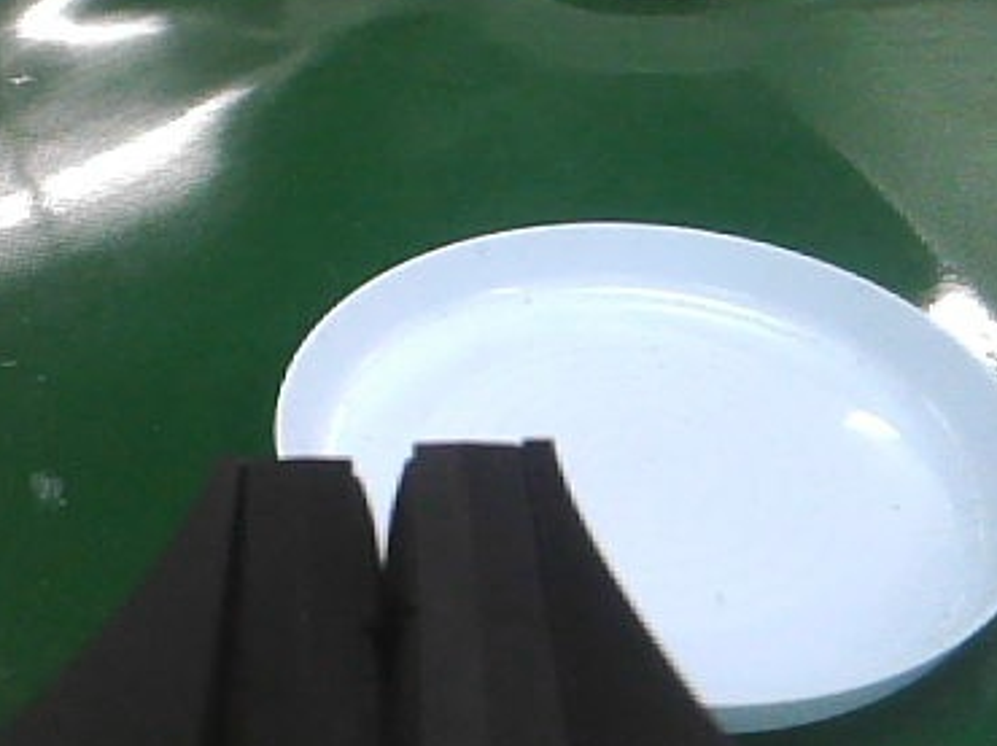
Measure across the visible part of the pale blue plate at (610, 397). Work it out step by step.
Actual size ≈ 18.1 cm
Endpoints: (390, 271), (995, 618)
Size in pixels = √((995 − 390)² + (618 − 271)²) = 697 px
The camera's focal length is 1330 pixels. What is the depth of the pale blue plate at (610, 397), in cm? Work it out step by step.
Distance from the camera = focal length × actual size ÷ size in pixels = 1330 × 18.1 ÷ 697 = 34.5 cm
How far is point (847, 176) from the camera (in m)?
0.477
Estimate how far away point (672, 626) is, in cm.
30.2
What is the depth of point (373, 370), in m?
0.371
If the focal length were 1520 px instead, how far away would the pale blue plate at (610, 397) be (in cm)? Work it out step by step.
Distance from the camera = focal length × actual size ÷ size in pixels = 1520 × 18.1 ÷ 697 = 39.5 cm
